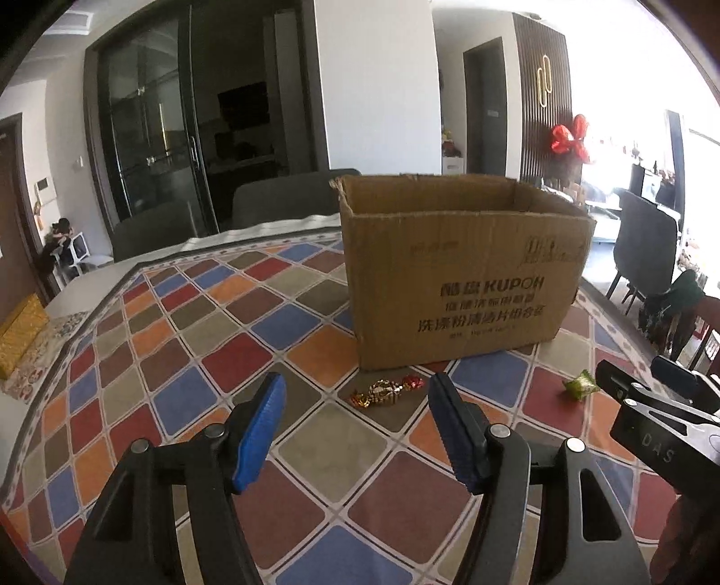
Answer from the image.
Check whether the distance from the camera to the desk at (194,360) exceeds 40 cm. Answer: No
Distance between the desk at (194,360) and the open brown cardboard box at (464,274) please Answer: 29.8 cm
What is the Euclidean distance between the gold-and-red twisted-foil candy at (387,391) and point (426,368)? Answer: 5.8 cm
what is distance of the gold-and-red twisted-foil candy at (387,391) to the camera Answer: 21.6 cm
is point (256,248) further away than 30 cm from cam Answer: Yes
